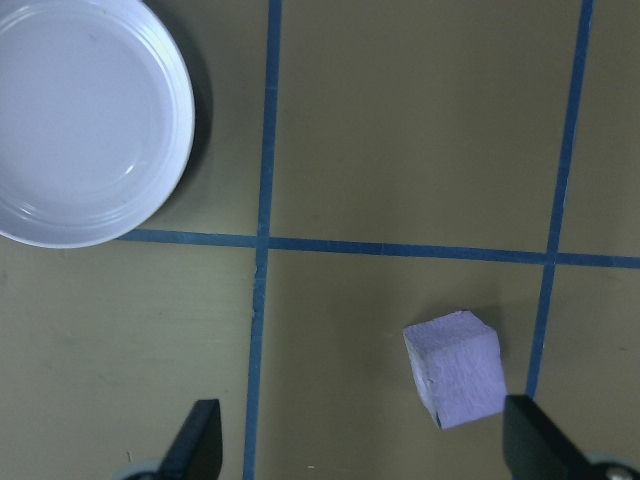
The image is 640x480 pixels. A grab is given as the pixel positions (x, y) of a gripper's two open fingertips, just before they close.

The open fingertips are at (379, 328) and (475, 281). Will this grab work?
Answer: No

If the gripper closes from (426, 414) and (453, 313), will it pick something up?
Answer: Yes

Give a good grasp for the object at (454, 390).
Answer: [[405, 379], [501, 352]]

